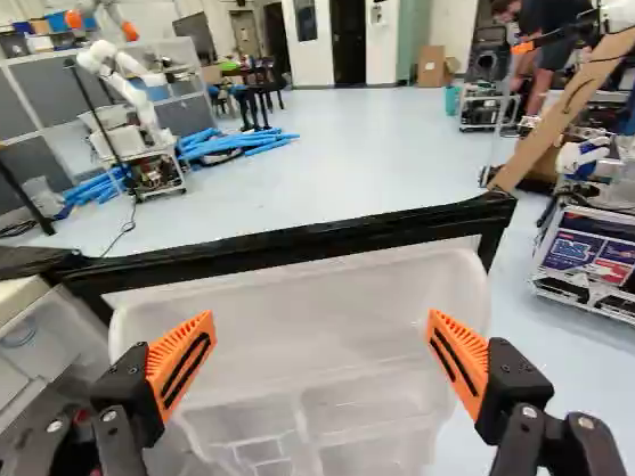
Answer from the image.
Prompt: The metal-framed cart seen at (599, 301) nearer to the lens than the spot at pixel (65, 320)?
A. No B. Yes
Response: A

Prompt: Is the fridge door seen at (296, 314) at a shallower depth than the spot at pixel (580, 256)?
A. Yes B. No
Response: A

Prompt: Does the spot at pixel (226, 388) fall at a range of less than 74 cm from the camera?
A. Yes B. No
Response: A

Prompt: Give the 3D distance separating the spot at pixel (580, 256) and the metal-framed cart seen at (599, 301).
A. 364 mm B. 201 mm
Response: B

